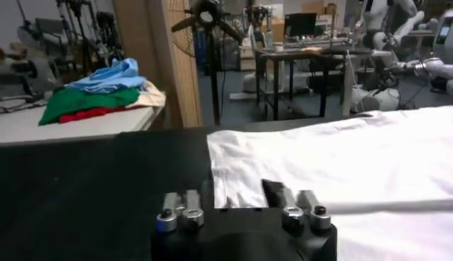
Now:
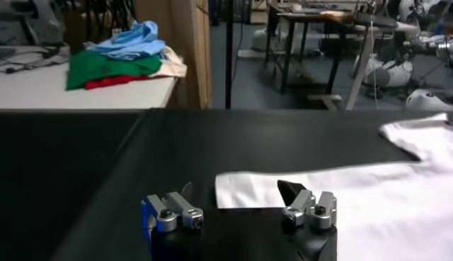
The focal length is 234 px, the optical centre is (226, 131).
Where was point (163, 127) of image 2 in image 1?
[129, 147]
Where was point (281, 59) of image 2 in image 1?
[271, 98]
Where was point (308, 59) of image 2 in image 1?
[298, 96]
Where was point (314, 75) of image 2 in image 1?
[305, 110]
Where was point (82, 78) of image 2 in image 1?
[56, 112]
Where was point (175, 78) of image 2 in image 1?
[153, 108]
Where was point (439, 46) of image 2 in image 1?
[416, 66]
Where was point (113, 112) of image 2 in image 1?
[81, 139]
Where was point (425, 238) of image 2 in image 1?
[422, 230]
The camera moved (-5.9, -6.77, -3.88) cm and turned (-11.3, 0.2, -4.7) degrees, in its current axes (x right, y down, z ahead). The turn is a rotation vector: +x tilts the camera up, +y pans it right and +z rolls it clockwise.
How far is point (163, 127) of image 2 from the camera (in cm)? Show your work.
In image 1: (129, 147)
Lens distortion: small
With the camera's turn undone = (129, 147) rotated by (11.3, -0.2, 4.7) degrees = (128, 93)
Disparity in x = 128 - 163 = -35 px
Pixels from centre = 128 - 226 = -98 px
Depth = (focal length * move right - pixels from centre * move ahead) / disparity = (234 * (-5.9) - (-98) * (-3.88)) / (-35) = (-1380.6 - 380.24) / (-35) = -1760.84 / (-35) = 50.3 cm
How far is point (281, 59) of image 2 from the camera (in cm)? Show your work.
In image 1: (271, 98)
Lens distortion: small
With the camera's turn undone = (271, 98) rotated by (11.3, -0.2, 4.7) degrees = (277, 53)
Disparity in y = 53 - 59 = -6 px, too small to triangulate
Estimated depth: about 337.8 cm
